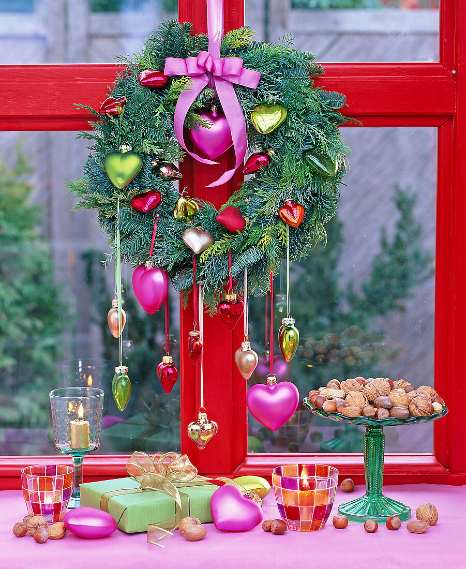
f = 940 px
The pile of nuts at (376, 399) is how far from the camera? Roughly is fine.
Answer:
142 centimetres
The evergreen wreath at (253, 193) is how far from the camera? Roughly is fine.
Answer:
149 centimetres
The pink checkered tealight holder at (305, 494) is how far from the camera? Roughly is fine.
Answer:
136 centimetres
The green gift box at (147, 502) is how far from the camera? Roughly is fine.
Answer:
137 centimetres
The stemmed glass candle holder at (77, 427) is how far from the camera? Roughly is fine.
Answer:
145 centimetres
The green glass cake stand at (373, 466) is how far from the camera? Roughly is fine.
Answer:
143 centimetres
